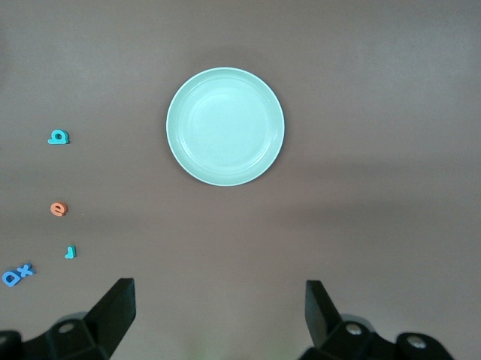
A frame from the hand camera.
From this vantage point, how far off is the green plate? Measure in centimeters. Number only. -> 50.9
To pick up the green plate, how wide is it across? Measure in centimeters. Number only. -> 19.8
